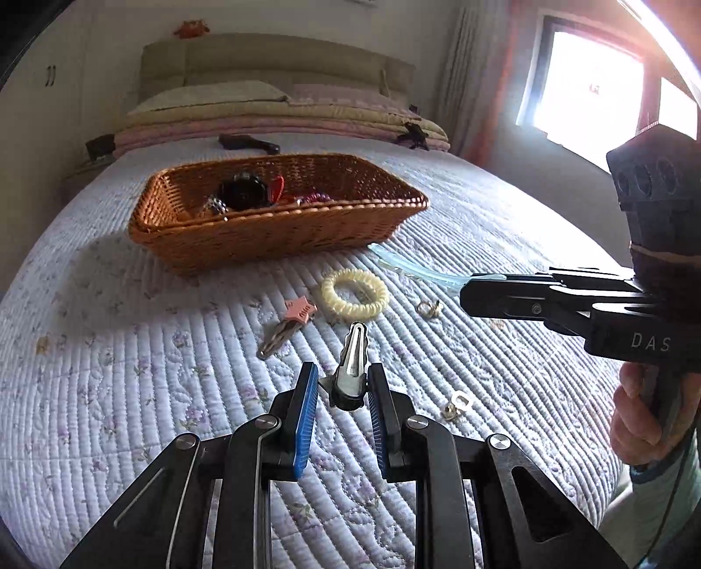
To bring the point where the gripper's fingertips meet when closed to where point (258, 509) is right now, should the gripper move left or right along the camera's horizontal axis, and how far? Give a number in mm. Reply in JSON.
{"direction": "left", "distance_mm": 20}

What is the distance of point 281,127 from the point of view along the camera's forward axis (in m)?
0.959

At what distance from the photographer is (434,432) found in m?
0.072

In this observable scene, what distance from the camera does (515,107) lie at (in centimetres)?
132.4

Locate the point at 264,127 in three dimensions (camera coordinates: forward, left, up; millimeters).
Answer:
(926, 331, 714)

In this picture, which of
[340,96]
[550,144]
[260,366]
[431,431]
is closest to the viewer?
[431,431]

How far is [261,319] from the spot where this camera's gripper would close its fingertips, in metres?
0.088

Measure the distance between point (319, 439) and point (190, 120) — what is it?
3.847 feet

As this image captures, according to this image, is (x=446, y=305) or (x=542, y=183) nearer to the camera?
(x=446, y=305)

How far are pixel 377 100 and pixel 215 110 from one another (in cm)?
84.5

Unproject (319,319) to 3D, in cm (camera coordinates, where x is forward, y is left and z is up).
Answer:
(20.2, 1.9, -1.5)

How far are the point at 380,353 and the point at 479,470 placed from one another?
129mm

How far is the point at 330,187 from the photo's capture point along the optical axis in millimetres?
371

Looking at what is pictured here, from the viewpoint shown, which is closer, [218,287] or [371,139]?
[218,287]

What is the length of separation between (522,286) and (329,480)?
134 mm

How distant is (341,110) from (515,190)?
0.892m

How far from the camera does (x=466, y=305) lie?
0.123m

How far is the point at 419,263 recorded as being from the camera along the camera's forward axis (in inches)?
11.27

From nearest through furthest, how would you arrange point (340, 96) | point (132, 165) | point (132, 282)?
1. point (132, 282)
2. point (132, 165)
3. point (340, 96)

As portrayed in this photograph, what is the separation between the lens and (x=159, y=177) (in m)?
0.237

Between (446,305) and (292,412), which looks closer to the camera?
(292,412)

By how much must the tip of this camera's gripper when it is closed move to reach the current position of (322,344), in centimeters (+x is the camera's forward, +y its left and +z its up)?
(5.4, 1.5, 0.4)

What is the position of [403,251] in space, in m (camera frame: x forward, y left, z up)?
(0.302, -0.068, 0.054)

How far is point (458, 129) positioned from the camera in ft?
5.838

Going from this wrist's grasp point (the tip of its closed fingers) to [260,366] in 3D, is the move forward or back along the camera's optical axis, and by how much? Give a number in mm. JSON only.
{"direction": "forward", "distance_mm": 31}

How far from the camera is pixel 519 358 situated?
0.653ft

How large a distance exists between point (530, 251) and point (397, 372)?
1.323 feet
